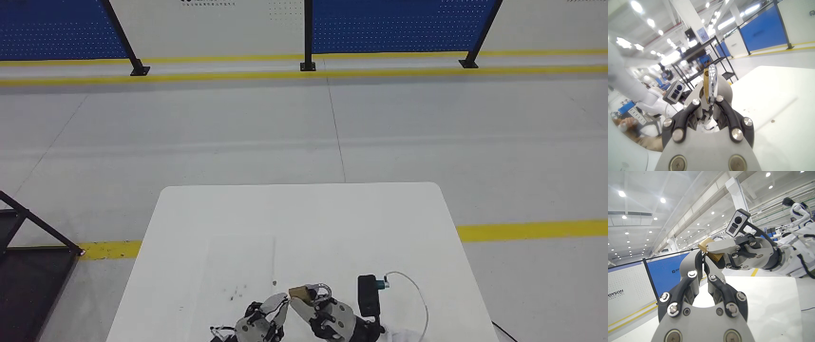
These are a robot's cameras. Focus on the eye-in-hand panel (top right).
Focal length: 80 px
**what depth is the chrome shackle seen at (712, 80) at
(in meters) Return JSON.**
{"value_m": 0.085}

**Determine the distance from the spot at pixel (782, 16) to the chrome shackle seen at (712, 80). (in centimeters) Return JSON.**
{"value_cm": 243.1}

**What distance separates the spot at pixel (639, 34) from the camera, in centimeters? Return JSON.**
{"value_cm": 421.1}

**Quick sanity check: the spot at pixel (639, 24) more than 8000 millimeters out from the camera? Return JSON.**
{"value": false}

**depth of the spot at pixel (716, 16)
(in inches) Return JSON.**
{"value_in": 226.0}

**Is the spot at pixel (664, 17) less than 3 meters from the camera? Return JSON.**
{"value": false}

